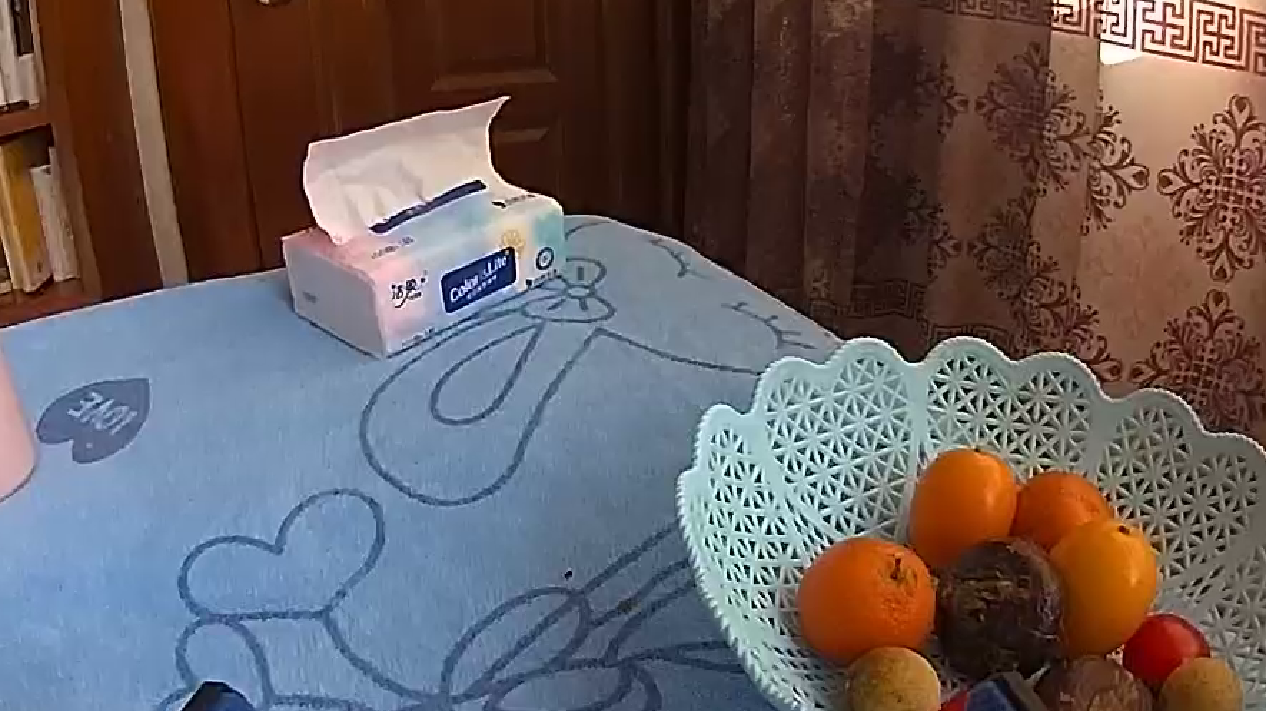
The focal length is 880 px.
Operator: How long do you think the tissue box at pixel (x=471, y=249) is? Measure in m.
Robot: 0.149
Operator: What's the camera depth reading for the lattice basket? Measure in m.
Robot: 0.292
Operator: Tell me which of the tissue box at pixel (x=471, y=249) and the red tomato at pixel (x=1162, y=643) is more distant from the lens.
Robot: tissue box
